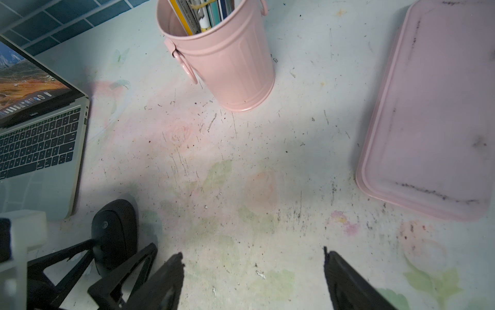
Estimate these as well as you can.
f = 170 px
- how far do my fingers have to go to hit the pink case at 425,168, each way
- Right by 150 mm; up by 16 mm; forward by 70 mm.
